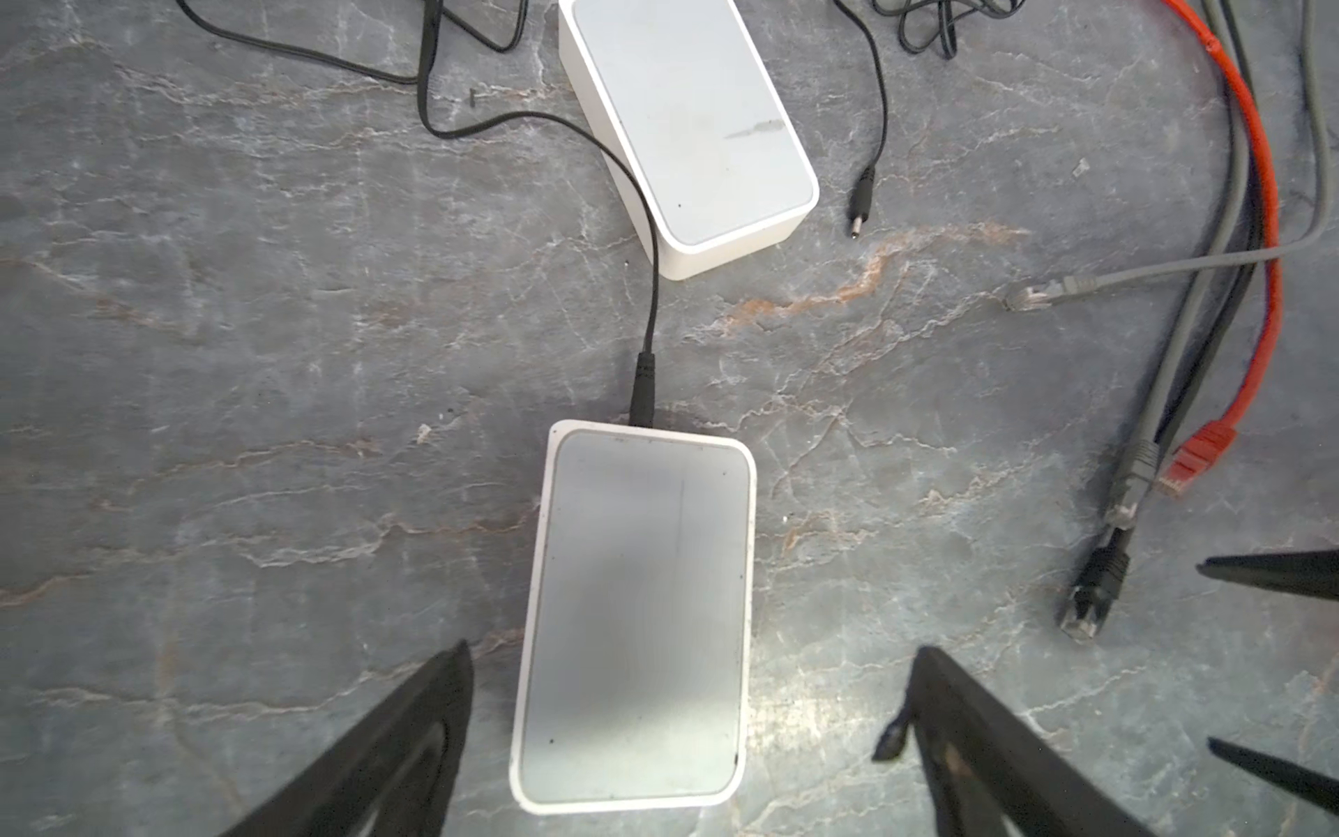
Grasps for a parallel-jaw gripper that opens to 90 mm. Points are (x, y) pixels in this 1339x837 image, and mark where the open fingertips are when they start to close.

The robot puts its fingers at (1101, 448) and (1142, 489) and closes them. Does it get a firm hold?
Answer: Yes

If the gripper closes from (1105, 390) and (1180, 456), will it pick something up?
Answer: No

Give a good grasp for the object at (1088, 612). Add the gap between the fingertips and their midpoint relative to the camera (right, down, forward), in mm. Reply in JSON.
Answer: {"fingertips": [[1089, 463], [1135, 550]], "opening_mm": 43, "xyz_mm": [204, 42, 221]}

